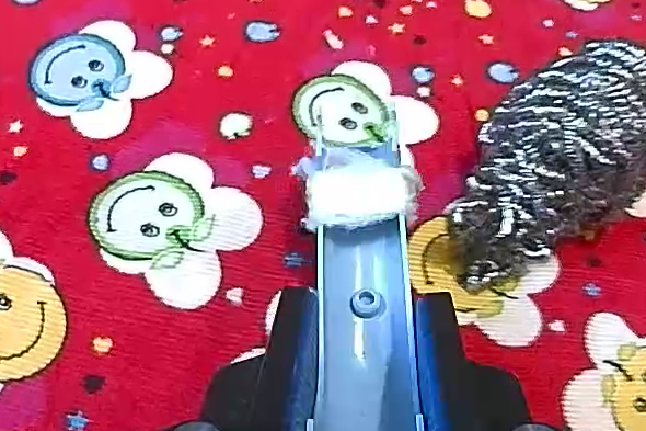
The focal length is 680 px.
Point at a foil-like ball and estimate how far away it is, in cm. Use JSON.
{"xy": [573, 143], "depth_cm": 14.6}
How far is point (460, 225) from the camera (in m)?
0.146
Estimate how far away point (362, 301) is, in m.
0.121
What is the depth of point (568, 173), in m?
0.146
